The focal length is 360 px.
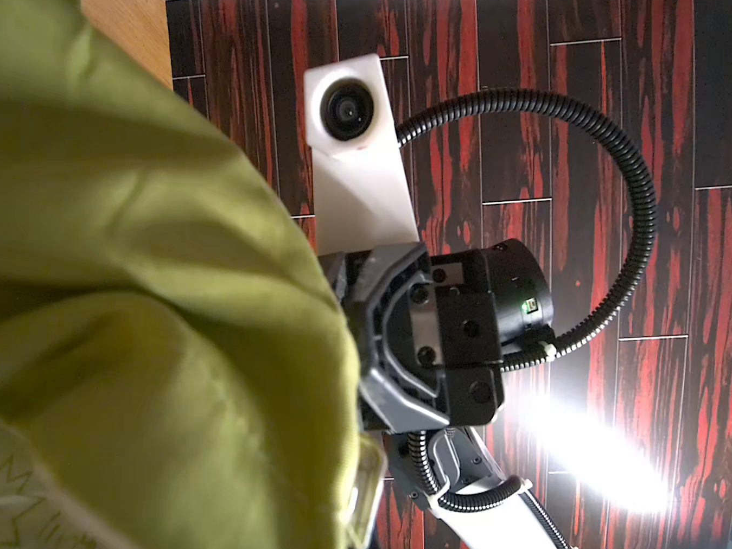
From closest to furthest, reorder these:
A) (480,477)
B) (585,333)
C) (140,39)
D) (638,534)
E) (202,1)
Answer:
(585,333)
(480,477)
(140,39)
(202,1)
(638,534)

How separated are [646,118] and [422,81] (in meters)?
0.360

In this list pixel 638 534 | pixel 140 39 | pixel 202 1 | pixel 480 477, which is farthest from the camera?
pixel 638 534

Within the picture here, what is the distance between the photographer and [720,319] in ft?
2.240

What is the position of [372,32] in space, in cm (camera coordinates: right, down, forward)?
(0.6, -36.3, 61.4)

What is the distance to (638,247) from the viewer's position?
0.207 meters

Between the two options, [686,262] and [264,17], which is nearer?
[264,17]

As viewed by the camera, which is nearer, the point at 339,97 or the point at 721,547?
the point at 339,97

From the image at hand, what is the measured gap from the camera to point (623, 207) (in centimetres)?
65.8

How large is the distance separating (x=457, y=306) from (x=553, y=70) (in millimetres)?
635

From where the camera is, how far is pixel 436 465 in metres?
0.234

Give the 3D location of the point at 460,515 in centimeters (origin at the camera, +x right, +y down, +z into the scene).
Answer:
(6.4, 15.9, 25.7)

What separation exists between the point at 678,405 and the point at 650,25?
589mm

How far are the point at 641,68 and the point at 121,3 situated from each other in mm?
755

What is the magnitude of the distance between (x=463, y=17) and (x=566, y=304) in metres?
0.470

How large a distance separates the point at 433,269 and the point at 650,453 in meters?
0.781

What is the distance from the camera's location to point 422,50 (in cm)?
62.2

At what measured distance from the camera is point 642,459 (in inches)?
27.71

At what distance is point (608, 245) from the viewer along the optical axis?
0.660 metres

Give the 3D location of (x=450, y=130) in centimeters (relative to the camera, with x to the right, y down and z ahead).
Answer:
(13.2, -21.7, 62.9)

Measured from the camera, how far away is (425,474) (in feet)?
0.769

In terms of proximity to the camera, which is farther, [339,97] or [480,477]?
[480,477]

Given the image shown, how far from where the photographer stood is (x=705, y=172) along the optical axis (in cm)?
66.4
